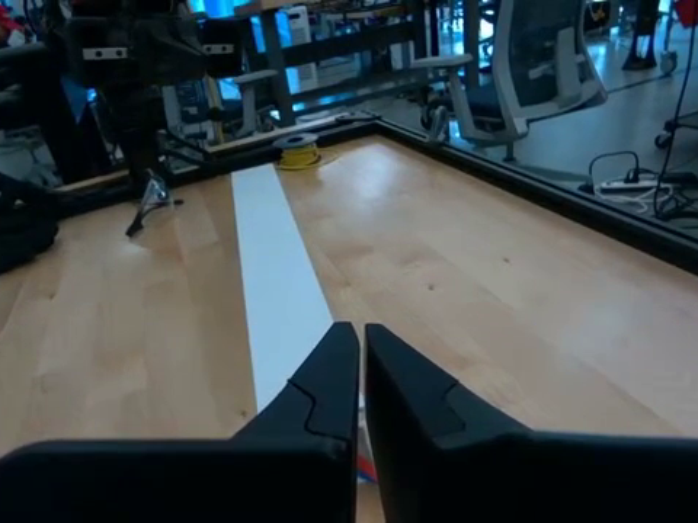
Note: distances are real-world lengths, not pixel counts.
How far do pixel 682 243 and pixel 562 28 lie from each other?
1741 mm

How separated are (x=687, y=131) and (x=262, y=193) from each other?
2837mm

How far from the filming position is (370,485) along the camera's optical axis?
239mm

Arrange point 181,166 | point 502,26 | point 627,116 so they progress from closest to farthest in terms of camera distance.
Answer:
1. point 181,166
2. point 502,26
3. point 627,116

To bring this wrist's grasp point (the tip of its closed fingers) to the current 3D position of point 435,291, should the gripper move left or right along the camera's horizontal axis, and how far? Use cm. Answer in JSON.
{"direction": "right", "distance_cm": 6.6}

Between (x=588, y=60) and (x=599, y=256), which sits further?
(x=588, y=60)

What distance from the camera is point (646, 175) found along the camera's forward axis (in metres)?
2.17

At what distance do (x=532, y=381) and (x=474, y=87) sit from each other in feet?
5.99

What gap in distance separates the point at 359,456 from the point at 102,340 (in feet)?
0.83

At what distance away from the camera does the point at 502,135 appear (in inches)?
70.83

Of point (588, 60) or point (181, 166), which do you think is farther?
point (588, 60)

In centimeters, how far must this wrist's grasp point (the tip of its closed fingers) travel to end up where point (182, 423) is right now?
22.6

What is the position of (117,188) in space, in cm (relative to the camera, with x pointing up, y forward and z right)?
(11.1, 69.3, -35.2)

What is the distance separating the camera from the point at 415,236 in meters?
0.47

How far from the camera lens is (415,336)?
337 mm

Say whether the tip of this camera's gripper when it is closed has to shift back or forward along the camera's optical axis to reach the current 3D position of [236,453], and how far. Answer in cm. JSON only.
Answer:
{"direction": "back", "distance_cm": 7.4}

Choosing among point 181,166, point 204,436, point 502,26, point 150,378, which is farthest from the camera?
point 502,26

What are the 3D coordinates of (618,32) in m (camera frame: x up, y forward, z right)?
(1.959, 4.247, 2.296)

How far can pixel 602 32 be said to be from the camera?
4368 mm

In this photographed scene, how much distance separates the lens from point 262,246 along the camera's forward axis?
0.39 metres

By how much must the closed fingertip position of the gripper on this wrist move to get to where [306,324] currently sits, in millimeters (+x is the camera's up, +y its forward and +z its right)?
(-20, 181, -28)

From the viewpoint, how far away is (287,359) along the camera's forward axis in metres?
0.26

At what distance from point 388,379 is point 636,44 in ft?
14.70

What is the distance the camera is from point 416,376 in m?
0.08

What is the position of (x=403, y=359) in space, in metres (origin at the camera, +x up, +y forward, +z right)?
(-0.018, 0.086, 0.010)

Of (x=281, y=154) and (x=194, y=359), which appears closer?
(x=194, y=359)
